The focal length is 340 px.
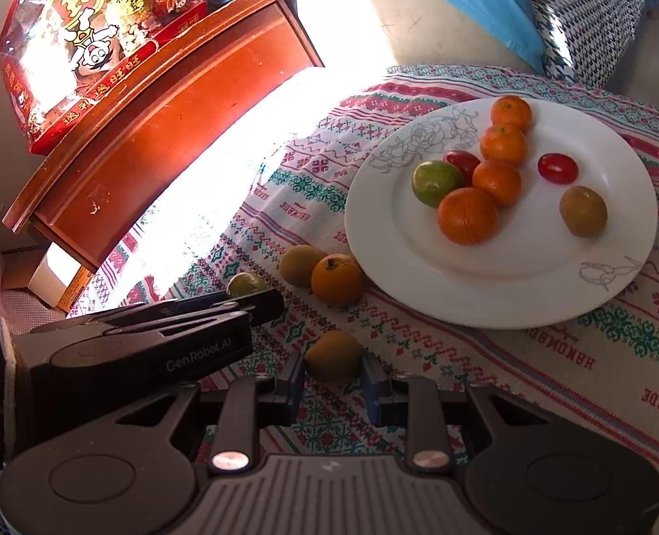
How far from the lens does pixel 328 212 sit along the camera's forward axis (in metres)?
0.253

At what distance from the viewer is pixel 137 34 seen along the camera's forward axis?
0.404 m

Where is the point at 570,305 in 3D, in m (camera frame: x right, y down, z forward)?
(0.105, 0.016, 0.121)

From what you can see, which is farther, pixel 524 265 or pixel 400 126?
pixel 400 126

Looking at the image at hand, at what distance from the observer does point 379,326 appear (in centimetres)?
17.8

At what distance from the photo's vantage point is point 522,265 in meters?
0.154

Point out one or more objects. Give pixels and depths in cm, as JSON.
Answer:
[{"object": "red snack package", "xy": [83, 50], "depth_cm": 36.1}, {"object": "green-and-orange fruit", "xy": [435, 183], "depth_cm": 18.6}, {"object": "yellow-brown fruit", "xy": [333, 355], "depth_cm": 12.9}, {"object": "brown fruit", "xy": [582, 211], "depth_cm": 13.2}]

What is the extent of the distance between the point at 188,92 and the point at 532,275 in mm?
419

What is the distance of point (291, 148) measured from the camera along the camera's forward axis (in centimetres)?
33.6

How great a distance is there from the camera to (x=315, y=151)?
31.7 cm

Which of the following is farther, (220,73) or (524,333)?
(220,73)

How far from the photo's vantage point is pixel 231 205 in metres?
0.315

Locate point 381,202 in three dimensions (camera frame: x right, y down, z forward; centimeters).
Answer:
(3.4, -4.3, 22.1)

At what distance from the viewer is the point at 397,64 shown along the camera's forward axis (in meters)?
0.367

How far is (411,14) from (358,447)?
0.390 meters

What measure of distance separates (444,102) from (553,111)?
0.333ft

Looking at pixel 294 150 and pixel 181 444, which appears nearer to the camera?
pixel 181 444

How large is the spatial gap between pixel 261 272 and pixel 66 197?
300mm
